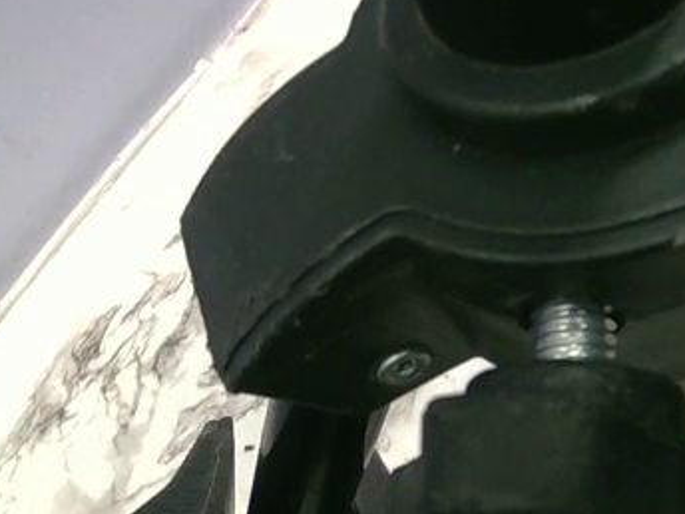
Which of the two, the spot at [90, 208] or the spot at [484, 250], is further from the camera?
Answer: the spot at [90, 208]
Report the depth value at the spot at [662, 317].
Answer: about 75 mm
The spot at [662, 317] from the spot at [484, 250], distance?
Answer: about 19 mm
